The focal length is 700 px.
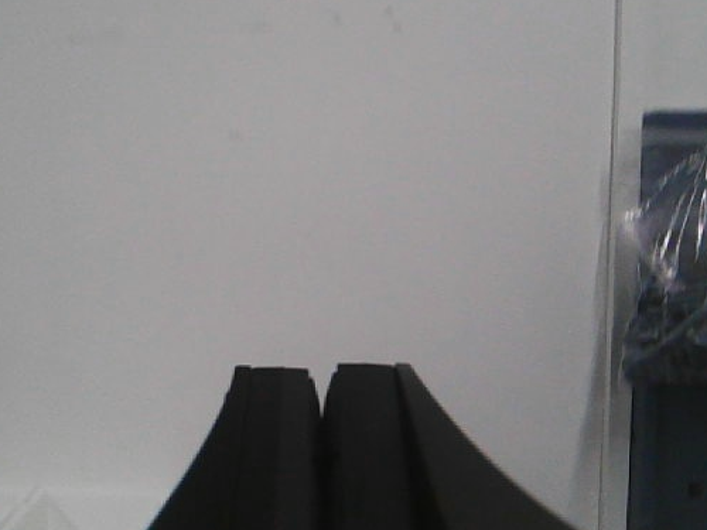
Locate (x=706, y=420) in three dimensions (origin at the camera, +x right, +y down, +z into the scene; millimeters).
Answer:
(368, 162, 769)

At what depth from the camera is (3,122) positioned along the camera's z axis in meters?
0.763

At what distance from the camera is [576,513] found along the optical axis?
816mm

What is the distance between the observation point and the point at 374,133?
0.766 meters

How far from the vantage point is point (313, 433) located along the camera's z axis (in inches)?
3.74

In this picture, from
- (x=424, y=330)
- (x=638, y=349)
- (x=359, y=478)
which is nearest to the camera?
(x=359, y=478)

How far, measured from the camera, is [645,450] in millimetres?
778

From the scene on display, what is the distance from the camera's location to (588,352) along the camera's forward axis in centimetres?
79.6

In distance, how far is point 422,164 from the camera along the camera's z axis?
2.527 ft

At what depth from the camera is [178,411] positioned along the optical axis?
2.651ft

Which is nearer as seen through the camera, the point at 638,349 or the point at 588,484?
the point at 638,349

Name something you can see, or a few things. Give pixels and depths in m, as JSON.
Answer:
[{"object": "blue shelf", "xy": [702, 457], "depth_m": 0.775}]

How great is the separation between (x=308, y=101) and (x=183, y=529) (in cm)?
71.8

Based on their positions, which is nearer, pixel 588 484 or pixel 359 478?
pixel 359 478

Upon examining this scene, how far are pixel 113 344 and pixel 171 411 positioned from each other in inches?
4.03

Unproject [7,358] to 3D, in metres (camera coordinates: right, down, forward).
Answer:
(-0.397, 0.107, 0.799)

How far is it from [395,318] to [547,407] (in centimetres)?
19.6

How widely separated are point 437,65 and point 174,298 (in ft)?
1.282
